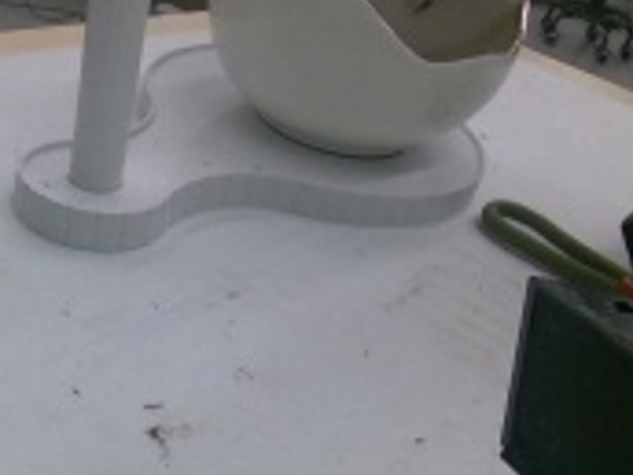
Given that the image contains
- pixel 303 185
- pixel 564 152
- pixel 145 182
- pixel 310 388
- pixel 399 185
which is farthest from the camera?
pixel 564 152

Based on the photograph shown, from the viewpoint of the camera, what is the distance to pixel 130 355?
0.235 meters

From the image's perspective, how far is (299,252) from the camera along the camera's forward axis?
318 mm

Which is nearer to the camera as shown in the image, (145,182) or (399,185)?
(145,182)

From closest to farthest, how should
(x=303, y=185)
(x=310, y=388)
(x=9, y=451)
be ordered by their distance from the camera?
(x=9, y=451) → (x=310, y=388) → (x=303, y=185)

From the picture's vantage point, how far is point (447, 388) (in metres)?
0.269

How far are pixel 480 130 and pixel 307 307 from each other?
9.88 inches

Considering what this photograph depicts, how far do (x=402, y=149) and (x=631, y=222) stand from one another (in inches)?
3.85

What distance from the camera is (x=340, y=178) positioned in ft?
1.149

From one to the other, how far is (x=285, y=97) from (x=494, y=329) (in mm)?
125

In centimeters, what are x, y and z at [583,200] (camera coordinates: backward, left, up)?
(-44.7, -13.3, 1.7)

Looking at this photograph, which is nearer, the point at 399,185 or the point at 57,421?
the point at 57,421

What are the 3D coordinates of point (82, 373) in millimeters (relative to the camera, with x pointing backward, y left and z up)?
(-222, 67, -39)

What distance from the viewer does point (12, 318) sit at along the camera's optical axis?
0.764ft

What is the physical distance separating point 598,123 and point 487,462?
37.6 centimetres

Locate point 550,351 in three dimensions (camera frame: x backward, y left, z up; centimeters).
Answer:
(-10.3, -2.8, -1.4)

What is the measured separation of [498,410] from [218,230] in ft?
0.400

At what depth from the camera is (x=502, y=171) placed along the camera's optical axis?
452mm

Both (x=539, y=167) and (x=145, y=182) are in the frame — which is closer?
(x=145, y=182)

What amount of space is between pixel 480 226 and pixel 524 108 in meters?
0.204

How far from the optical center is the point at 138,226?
11.21 inches

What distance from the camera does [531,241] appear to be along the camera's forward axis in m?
0.365

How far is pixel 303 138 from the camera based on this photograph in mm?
361
